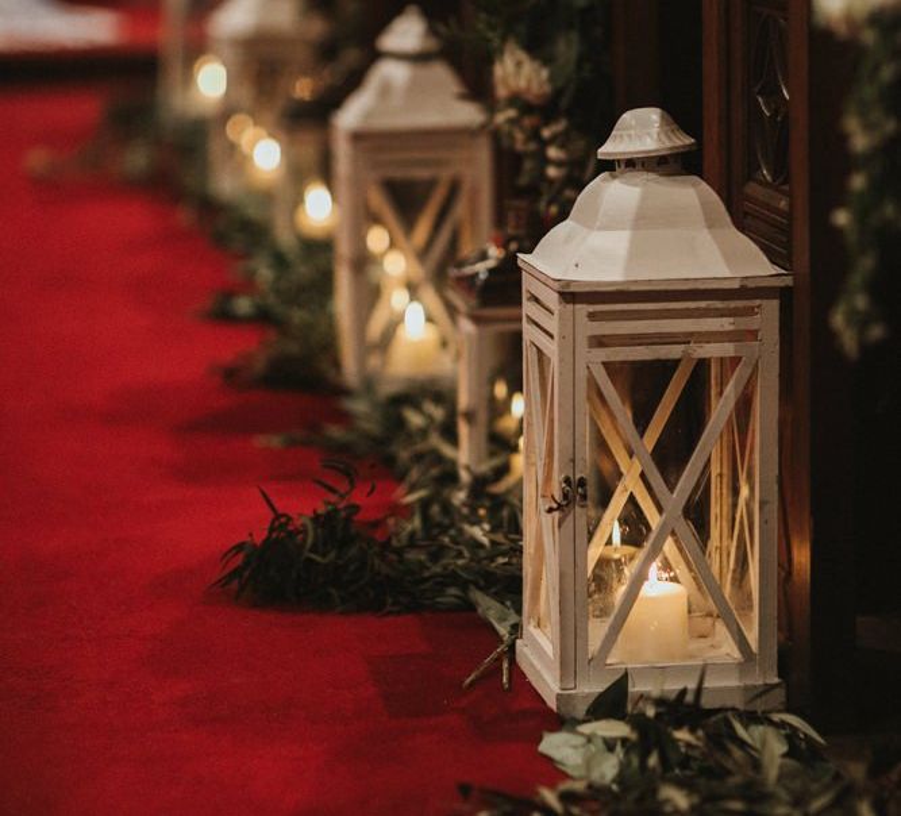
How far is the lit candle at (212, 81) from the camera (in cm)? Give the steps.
Edges: (210, 55), (210, 102)
Real size ~ 28.0 cm
Size in pixels = 102 - 55 = 47 px
Focal length ~ 2830 px
Depth = focal length * real size / size in pixels = 2830 * 28.0 / 47 = 1686.0 cm
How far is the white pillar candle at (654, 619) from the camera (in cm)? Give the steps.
Edges: (657, 562), (612, 661)
Real size ~ 19.8 cm
Size in pixels = sqrt((657 - 612)**2 + (661 - 562)**2) = 109 px
Depth = focal length * real size / size in pixels = 2830 * 19.8 / 109 = 514.1 cm
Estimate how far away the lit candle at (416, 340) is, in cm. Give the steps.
Edges: (416, 300), (416, 379)
Real size ~ 24.9 cm
Size in pixels = 379 - 300 = 79 px
Depth = focal length * real size / size in pixels = 2830 * 24.9 / 79 = 892.0 cm
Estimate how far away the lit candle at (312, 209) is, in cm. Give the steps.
Edges: (314, 181), (314, 238)
Real size ~ 23.7 cm
Size in pixels = 238 - 181 = 57 px
Depth = focal length * real size / size in pixels = 2830 * 23.7 / 57 = 1176.7 cm
